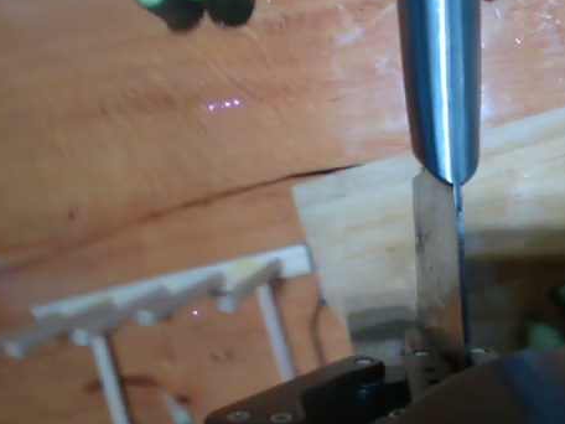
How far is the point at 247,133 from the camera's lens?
38.8 centimetres

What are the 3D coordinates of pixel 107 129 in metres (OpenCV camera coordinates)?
(-0.125, -0.059, 0.418)

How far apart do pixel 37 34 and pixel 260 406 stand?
39.4 centimetres

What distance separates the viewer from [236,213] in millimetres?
396

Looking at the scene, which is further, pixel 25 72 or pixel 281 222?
pixel 25 72

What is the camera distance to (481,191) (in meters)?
0.331

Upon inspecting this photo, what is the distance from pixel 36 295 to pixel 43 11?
0.688ft

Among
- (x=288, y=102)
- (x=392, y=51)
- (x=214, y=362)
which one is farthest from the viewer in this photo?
(x=214, y=362)

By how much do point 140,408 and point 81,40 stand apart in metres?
0.272

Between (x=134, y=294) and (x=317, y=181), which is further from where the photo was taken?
(x=134, y=294)

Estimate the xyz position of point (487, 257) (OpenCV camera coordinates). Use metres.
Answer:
(0.125, 0.028, 0.333)

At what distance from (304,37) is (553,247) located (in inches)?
8.10

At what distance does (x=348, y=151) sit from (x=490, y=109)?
9.3 centimetres

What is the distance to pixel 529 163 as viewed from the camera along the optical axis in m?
0.321

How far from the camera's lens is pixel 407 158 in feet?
1.121

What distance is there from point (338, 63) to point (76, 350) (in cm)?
28.9

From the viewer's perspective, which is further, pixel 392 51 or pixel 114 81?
pixel 114 81

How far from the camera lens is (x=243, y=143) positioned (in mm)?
390

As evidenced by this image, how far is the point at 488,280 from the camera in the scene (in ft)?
1.096

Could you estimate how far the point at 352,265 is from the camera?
35.7 cm

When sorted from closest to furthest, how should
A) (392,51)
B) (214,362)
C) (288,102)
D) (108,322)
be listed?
(108,322) → (392,51) → (288,102) → (214,362)

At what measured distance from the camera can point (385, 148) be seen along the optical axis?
1.185 ft

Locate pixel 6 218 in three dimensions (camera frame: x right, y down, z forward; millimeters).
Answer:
(-208, 5, 449)
